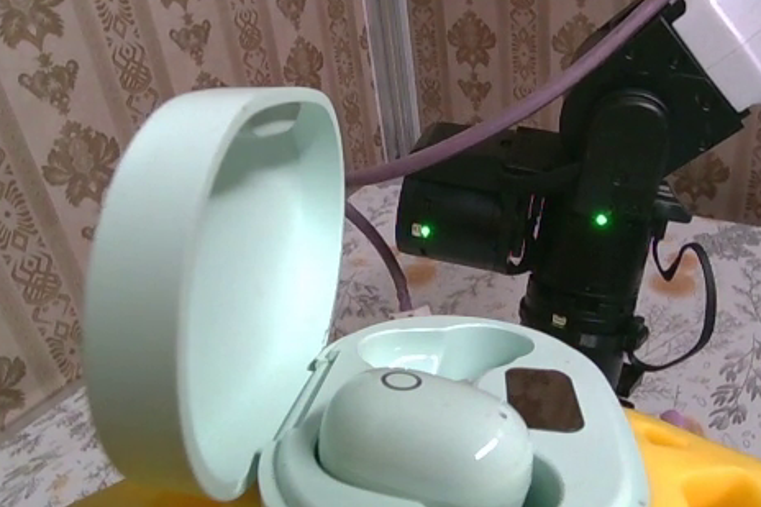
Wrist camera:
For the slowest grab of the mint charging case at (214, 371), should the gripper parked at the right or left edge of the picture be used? Right.
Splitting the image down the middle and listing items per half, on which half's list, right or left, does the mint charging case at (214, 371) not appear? Right.
